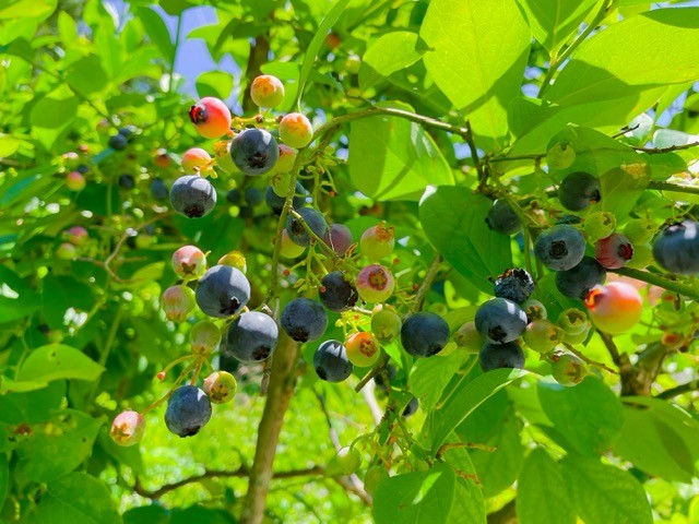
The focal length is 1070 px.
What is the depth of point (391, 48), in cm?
33.6
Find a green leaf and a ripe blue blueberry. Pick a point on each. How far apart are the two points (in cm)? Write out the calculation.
Green leaf: pixel (464, 404), depth ≈ 28.1 cm
Ripe blue blueberry: pixel (222, 292), depth ≈ 28.5 cm
Gap across the image ≈ 7.1 cm
Depth gap = 28.5 - 28.1 = 0.4 cm
Distance = √(gap across the image² + depth gap²) = √(7.1² + 0.4²) = 7.1 cm
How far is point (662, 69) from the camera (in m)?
0.301
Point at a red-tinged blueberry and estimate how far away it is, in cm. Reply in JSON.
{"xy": [615, 307], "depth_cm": 26.3}
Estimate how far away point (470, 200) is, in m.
0.330
